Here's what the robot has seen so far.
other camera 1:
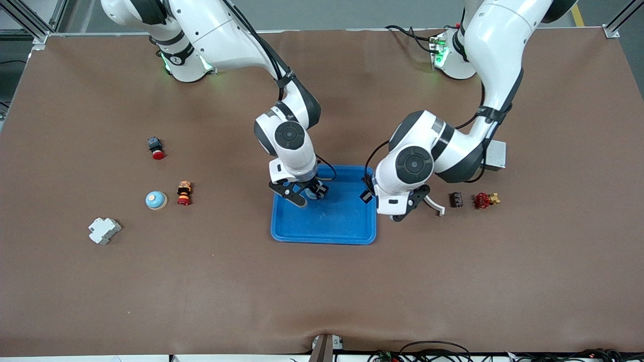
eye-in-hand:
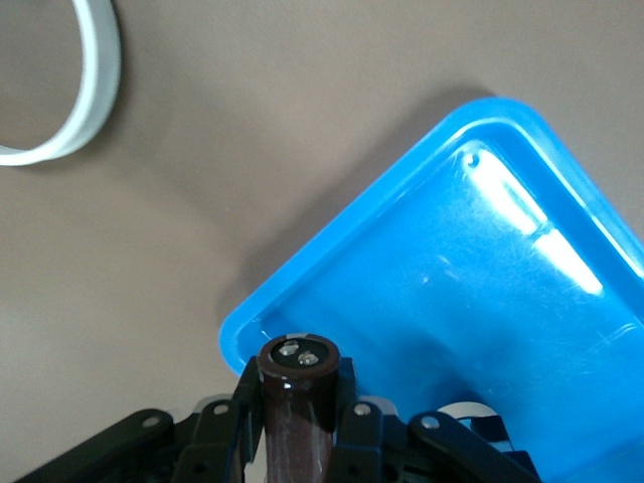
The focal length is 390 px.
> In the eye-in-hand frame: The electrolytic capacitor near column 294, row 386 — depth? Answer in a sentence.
The distance from the camera to the electrolytic capacitor near column 294, row 386 is 12.8 cm.
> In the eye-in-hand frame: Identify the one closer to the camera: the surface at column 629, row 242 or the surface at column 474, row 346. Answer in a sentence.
Of the surface at column 629, row 242 and the surface at column 474, row 346, the shallower in depth is the surface at column 629, row 242.
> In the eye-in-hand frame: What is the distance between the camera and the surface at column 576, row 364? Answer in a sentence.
Along the camera's viewing axis, the surface at column 576, row 364 is 29.0 cm out.
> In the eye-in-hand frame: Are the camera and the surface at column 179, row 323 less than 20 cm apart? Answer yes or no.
no
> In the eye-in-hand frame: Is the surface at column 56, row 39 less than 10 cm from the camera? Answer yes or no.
no
